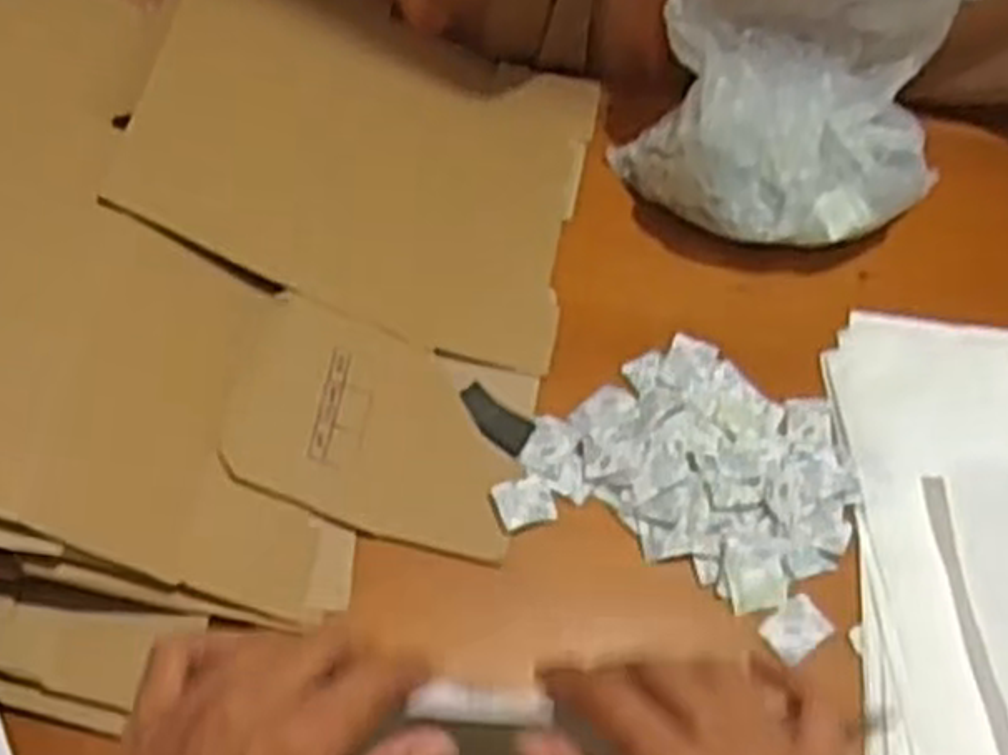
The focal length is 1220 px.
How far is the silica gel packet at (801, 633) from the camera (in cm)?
71.9
